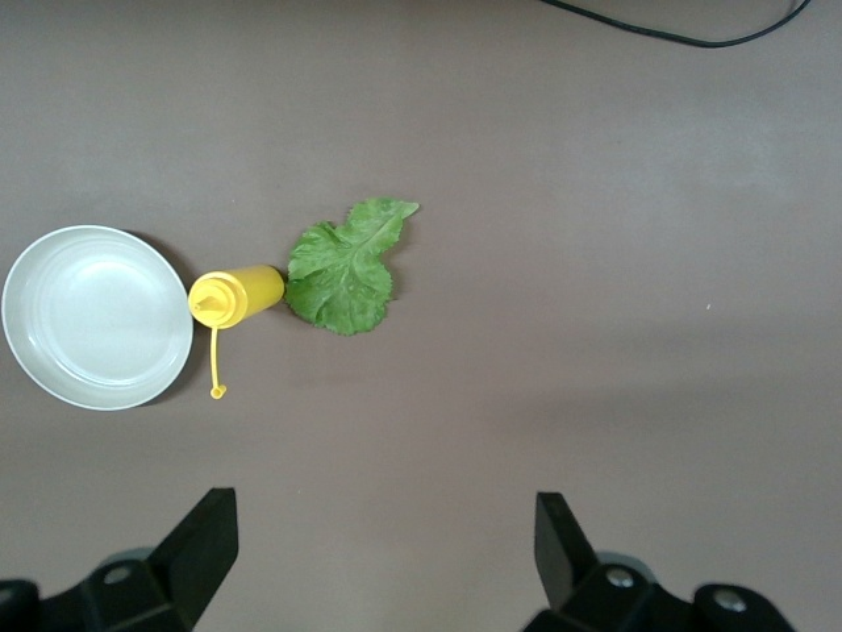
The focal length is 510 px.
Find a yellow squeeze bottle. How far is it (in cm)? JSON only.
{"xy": [237, 296], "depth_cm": 41.4}
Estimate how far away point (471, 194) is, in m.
0.541
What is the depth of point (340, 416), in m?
0.578
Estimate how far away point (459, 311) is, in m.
0.561
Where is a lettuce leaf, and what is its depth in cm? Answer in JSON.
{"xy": [345, 263], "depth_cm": 53.3}
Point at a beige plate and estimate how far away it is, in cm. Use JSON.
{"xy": [96, 316], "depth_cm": 55.1}
